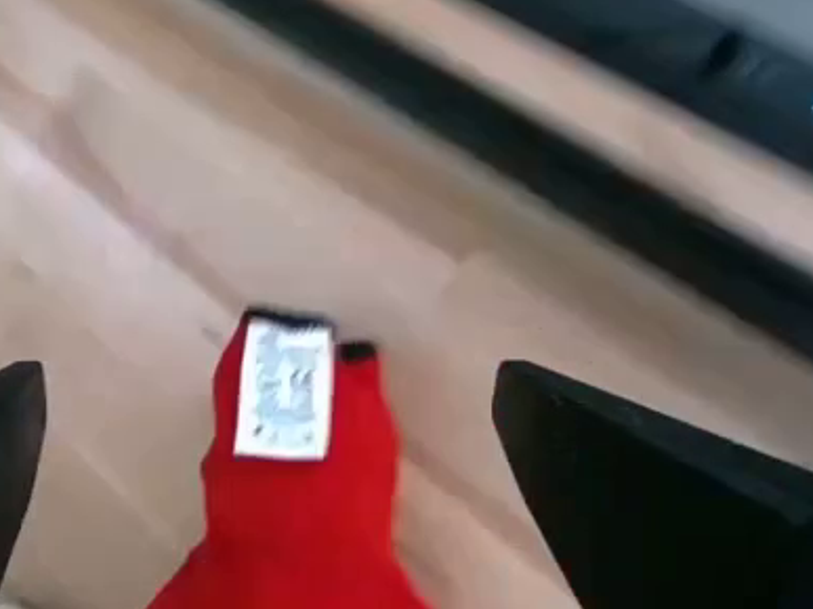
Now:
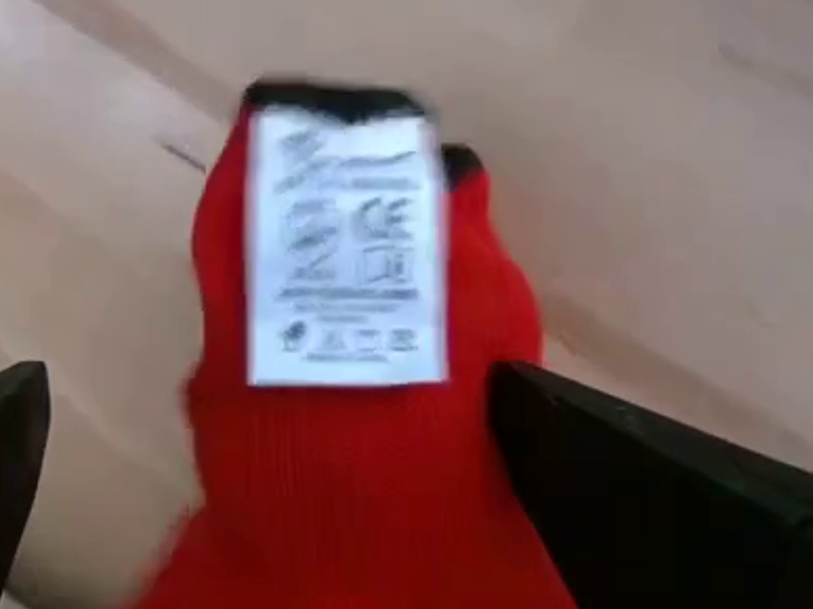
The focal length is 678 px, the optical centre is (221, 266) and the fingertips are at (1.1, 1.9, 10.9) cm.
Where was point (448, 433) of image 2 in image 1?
[331, 488]
